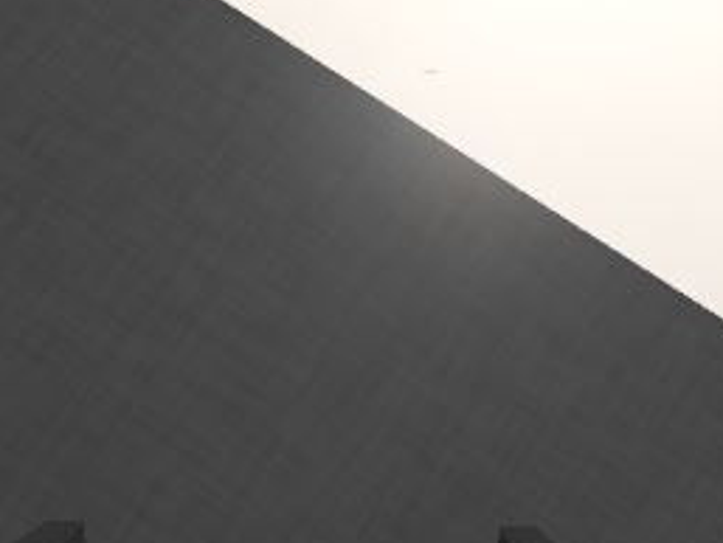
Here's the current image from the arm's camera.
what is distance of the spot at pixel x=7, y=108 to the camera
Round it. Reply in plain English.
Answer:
The distance between the lens and the spot at pixel x=7, y=108 is 17 centimetres.
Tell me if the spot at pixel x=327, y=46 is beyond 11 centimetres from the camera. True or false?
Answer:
true
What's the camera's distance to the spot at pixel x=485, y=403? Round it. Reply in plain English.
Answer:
Judging by eye, the spot at pixel x=485, y=403 is 15 centimetres from the camera.
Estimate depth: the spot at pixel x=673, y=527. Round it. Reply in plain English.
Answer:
The spot at pixel x=673, y=527 lies at roughly 15 centimetres from the camera.
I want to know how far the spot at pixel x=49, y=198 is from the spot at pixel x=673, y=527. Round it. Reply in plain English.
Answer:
The 3D distance between the spot at pixel x=49, y=198 and the spot at pixel x=673, y=527 comes to 16 centimetres.
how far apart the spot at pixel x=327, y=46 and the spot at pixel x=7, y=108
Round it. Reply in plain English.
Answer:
The distance separating the spot at pixel x=327, y=46 and the spot at pixel x=7, y=108 is roughly 8 centimetres.
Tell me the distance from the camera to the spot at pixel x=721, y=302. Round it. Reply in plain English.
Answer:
The spot at pixel x=721, y=302 lies at roughly 16 centimetres from the camera.
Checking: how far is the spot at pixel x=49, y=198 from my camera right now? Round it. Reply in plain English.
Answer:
In this image, the depth of the spot at pixel x=49, y=198 is roughly 17 centimetres.
